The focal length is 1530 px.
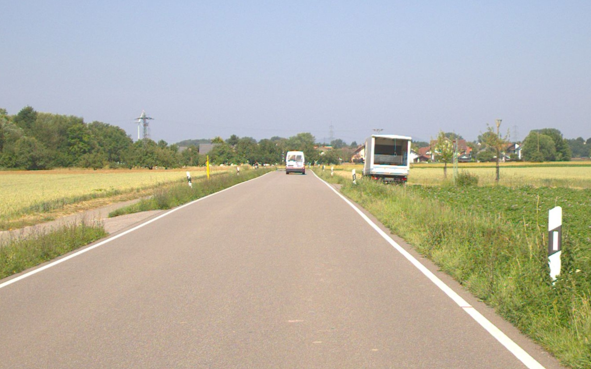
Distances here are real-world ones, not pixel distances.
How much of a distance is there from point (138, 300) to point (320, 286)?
8.03ft

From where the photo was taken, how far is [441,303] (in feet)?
52.7

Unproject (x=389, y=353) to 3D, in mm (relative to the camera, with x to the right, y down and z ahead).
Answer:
(733, 1312, 11956)

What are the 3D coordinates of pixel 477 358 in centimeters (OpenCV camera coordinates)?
(139, 133, 1168)

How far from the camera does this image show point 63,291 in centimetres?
1821

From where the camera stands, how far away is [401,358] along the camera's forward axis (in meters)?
11.6

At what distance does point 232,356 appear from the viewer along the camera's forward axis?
1159cm

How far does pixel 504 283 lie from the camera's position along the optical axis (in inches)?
639

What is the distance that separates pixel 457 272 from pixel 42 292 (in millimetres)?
5480

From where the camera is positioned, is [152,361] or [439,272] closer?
[152,361]

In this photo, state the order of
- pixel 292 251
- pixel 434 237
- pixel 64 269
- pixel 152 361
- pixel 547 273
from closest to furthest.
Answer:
pixel 152 361, pixel 547 273, pixel 64 269, pixel 292 251, pixel 434 237

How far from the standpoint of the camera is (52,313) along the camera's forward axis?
15.6m

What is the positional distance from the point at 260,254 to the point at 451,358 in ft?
40.5

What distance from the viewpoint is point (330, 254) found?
78.9ft

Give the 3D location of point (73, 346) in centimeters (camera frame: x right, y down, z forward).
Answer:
(-183, 133, 1267)

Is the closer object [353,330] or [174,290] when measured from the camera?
[353,330]

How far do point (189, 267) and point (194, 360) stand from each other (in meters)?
9.71

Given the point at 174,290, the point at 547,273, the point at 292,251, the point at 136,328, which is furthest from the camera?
the point at 292,251

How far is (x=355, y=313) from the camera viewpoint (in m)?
15.0

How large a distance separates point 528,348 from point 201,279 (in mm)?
7536

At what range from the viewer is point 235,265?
21.4m

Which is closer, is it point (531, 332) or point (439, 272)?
point (531, 332)

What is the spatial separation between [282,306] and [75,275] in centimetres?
607
